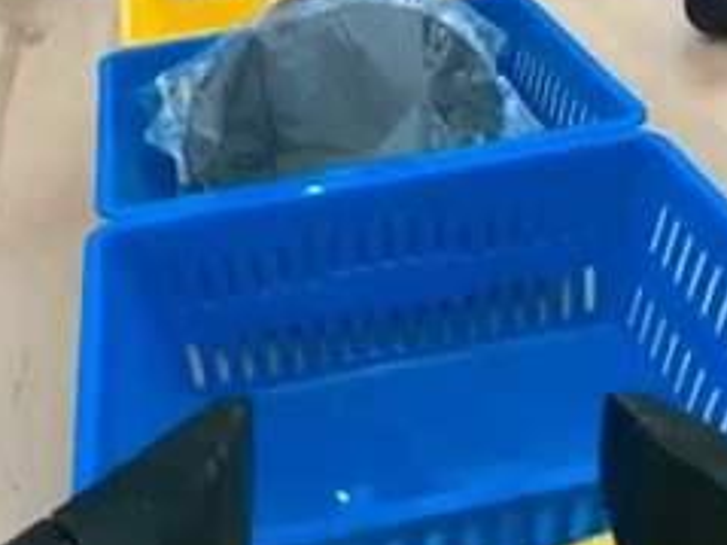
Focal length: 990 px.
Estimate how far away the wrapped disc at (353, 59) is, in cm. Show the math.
Actual size ≈ 11.4 cm
Endpoints: (157, 94), (502, 33)
Apparent size = √((502 − 157)² + (94 − 33)²) = 350 px
Depth = focal length × actual size ÷ apparent size = 990 × 11.4 ÷ 350 = 32.2 cm
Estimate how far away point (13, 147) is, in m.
0.42
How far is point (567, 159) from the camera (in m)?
0.26
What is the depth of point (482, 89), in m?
0.30
